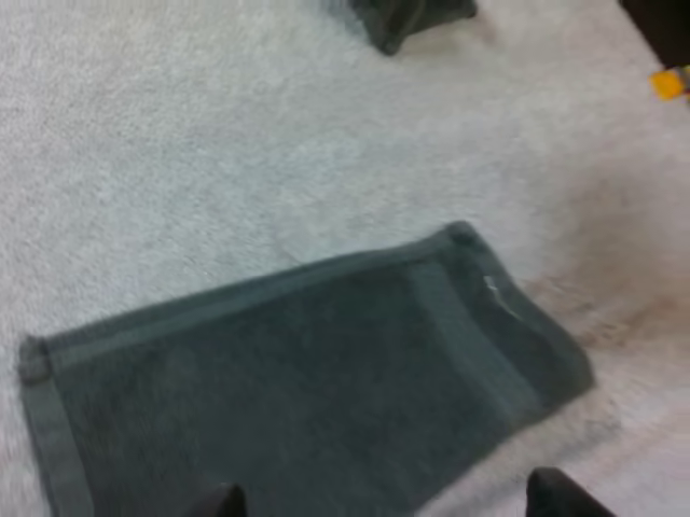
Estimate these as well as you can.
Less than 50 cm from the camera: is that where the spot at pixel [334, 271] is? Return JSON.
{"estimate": true}
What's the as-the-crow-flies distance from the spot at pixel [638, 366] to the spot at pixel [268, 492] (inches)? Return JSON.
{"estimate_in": 9.6}
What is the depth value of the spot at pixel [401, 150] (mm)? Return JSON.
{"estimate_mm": 403}
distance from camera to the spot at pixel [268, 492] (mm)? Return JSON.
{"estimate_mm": 295}
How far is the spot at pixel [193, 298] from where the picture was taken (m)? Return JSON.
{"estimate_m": 0.320}
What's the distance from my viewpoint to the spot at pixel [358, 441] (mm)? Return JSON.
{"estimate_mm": 320}
